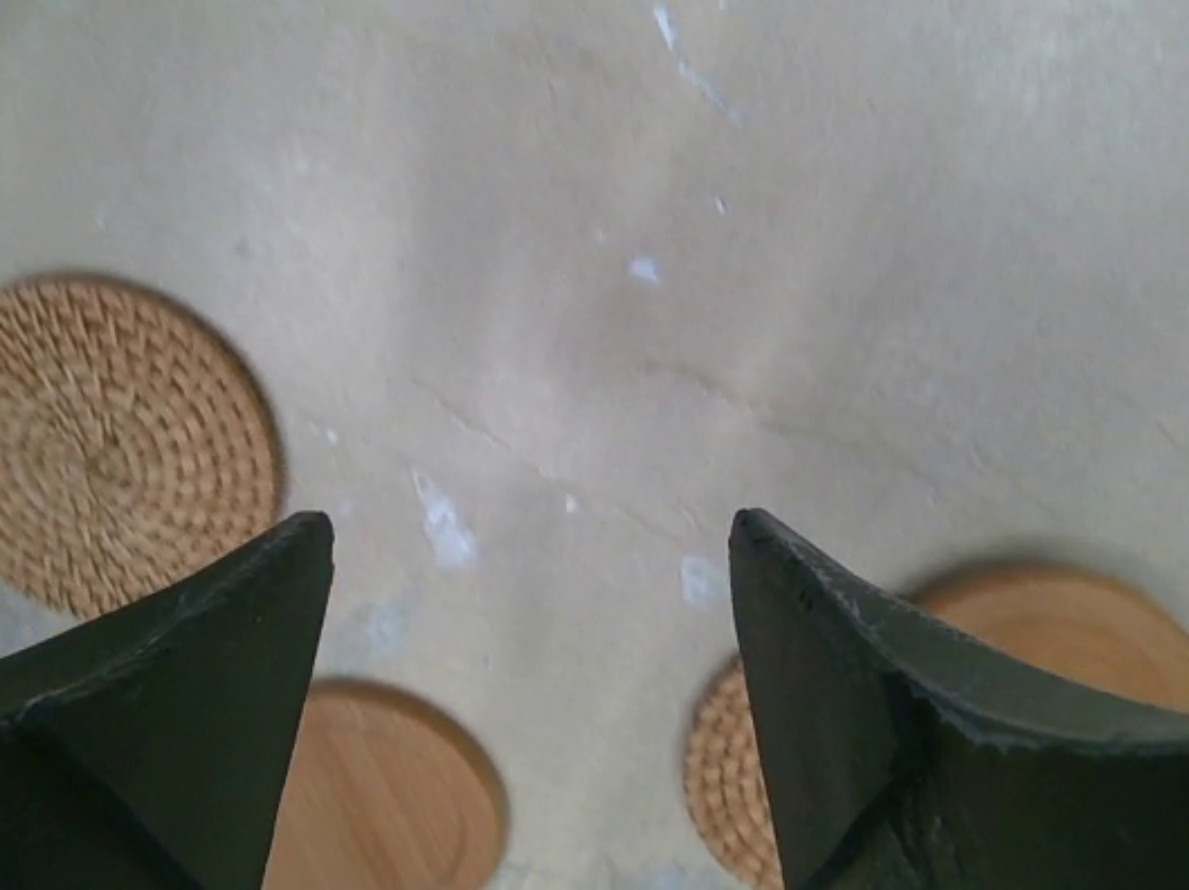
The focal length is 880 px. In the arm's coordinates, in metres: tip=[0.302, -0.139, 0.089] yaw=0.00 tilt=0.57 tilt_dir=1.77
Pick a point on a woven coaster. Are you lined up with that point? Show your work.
Woven coaster: pixel (95, 439)
Spot straight below the gripper: (578, 404)
Offset right in the image: about -0.125 m
Offset up in the image: about -0.011 m
Image right, in the arm's axes = (cos(yaw), sin(yaw)) = (cos(0.00), sin(0.00)) = (1.000, 0.000)
Image up, in the arm's axes = (-sin(yaw), cos(yaw)) = (0.000, 1.000)
Move = offset right * image right + offset up * image up = -0.125 * (1.000, 0.000) + (-0.011) * (0.000, 1.000) = (-0.125, -0.011) m
New position = tip + move = (0.302, -0.139) + (-0.125, -0.011) = (0.177, -0.150) m
Length of the move = sqrt((-0.125)^2 + (-0.011)^2) = 0.125 m
Lined up (within 0.02 m)? 0.125 >= 0.02, so no
